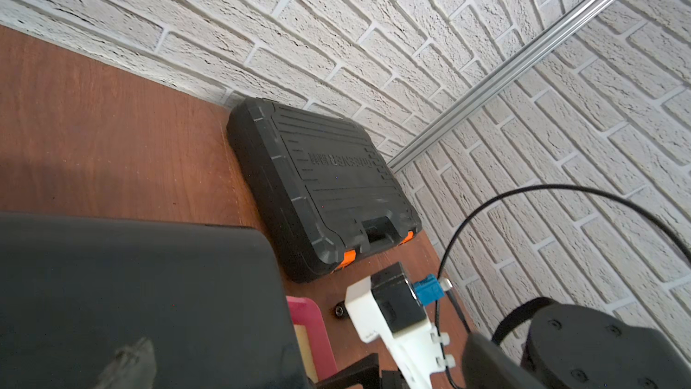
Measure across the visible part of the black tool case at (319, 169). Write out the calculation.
Real size ≈ 25.8 cm
Edges: (293, 108), (357, 259)
Size in the image = √((357 − 293)² + (259 − 108)²) = 164 px
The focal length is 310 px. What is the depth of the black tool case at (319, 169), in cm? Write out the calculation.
Depth = focal length × real size / size in the image = 310 × 25.8 / 164 = 48.8 cm
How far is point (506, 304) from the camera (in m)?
0.727
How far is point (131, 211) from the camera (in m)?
0.341
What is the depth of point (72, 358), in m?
0.105
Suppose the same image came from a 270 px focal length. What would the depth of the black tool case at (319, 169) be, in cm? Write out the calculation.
Depth = focal length × real size / size in the image = 270 × 25.8 / 164 = 42.5 cm
